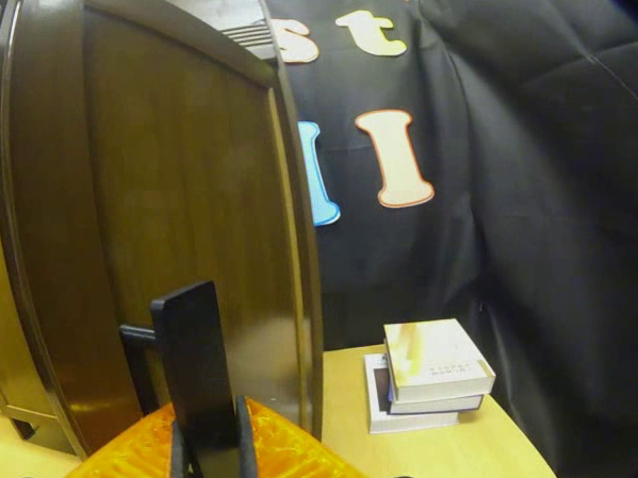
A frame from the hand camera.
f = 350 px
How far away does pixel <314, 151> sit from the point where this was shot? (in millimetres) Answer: That's 330 mm.
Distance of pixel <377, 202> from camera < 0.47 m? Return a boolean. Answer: True
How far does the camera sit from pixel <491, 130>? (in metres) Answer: Somewhere near 0.301 m.
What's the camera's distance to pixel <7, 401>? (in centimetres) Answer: Looks like 11.4 cm.
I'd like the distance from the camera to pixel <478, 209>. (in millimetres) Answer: Depth: 336 mm.
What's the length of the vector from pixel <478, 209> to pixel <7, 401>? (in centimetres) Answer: That's roughly 43.8 cm.
